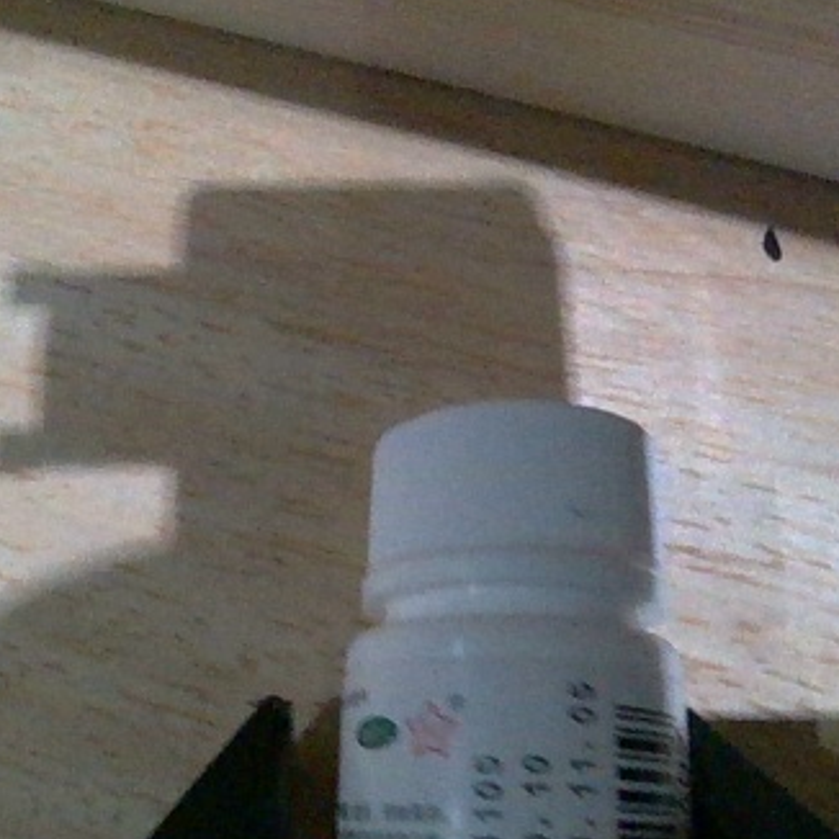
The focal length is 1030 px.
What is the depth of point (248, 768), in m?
0.09
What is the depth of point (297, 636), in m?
0.11
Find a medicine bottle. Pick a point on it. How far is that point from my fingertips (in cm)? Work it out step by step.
Where the fingertips would meet: pixel (462, 741), depth ≈ 10.0 cm
Medicine bottle: pixel (510, 629), depth ≈ 8.3 cm
Ahead = object depth - fingertip depth = 8.3 - 10.0 = -1.7 cm
Right of the fingertips ≈ 0.3 cm
Down from the fingertips ≈ -1.3 cm
Straight-line distance = √(ahead² + right² + down²) = √((-1.7)² + 0.3² + (-1.3)²) = 2.2 cm
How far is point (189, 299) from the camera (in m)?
0.12
